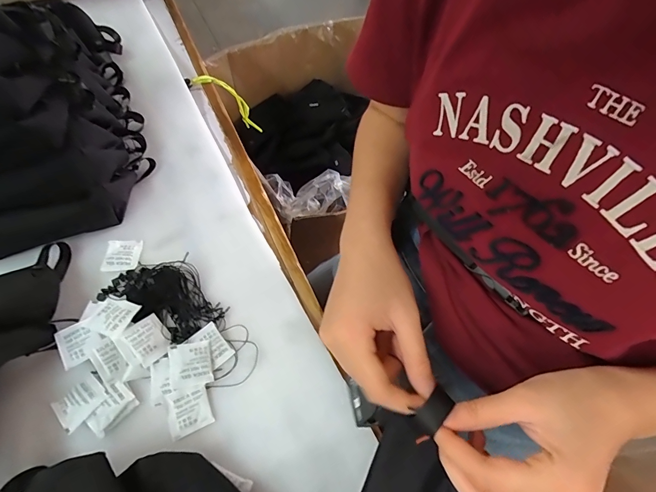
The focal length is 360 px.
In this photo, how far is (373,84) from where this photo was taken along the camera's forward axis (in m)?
0.335

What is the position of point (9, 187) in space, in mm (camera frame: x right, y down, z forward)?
(-346, -64, 389)

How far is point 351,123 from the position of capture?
1.016 metres

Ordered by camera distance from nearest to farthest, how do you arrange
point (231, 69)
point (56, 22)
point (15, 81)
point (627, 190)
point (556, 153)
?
point (627, 190)
point (556, 153)
point (15, 81)
point (56, 22)
point (231, 69)

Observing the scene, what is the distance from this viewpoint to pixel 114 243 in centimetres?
42.5

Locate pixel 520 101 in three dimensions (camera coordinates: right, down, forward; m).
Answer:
(0.114, -0.085, 0.212)

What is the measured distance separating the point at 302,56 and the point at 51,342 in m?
0.961

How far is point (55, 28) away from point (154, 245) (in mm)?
278

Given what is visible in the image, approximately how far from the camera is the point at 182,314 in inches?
15.15

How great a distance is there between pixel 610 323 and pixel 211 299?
35.0 cm

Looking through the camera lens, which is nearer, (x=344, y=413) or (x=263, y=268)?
(x=344, y=413)

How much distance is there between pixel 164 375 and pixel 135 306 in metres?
0.077

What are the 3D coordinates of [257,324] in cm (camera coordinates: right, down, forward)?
(-7.6, 8.4, 38.5)

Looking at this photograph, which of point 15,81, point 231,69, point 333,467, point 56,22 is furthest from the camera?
point 231,69

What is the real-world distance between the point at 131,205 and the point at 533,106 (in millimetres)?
435

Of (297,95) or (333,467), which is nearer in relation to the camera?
(333,467)

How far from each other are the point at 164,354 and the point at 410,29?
0.366 meters

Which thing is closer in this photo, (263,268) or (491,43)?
(491,43)

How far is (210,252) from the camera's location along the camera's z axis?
1.433ft

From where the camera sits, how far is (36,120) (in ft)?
1.195

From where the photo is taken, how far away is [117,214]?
0.439 metres

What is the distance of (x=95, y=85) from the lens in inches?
18.70

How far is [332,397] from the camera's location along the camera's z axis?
1.130 feet
